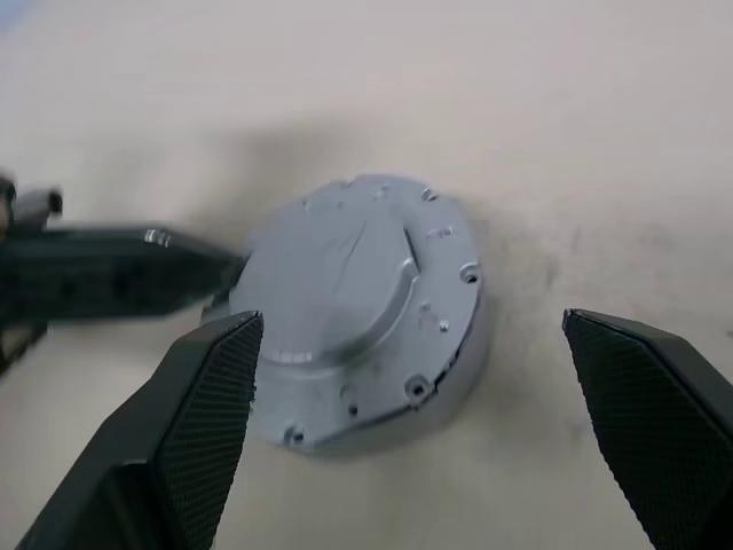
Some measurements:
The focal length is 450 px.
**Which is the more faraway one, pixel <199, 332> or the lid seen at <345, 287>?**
The lid seen at <345, 287>

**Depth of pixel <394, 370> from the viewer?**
11.8 centimetres

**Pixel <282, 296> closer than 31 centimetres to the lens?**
Yes

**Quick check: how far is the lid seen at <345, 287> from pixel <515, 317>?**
5.6 centimetres

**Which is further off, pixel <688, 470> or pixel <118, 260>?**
Pixel <118, 260>

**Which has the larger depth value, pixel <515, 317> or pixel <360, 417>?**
Pixel <515, 317>

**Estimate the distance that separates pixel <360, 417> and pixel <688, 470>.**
7.1 centimetres

